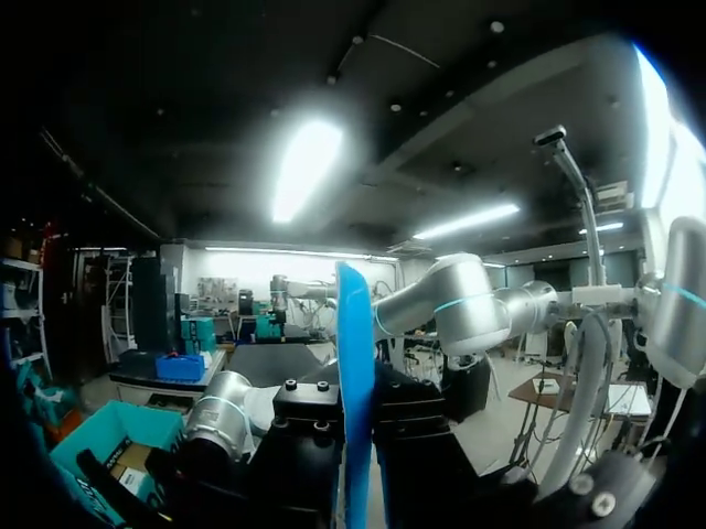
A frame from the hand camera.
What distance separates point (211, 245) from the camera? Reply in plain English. From the lens, point (211, 245) is about 452.3 cm away.
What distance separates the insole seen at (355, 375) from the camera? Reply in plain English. From the lens, the insole seen at (355, 375) is about 8.6 cm away.
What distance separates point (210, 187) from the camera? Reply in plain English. From the lens, point (210, 187) is about 315.1 cm away.
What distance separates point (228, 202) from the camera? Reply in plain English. From the lens, point (228, 202) is about 380.8 cm away.
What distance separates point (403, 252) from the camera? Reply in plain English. From the lens, point (403, 252) is about 593.1 cm away.
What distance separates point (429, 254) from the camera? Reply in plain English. From the lens, point (429, 254) is about 590.3 cm away.
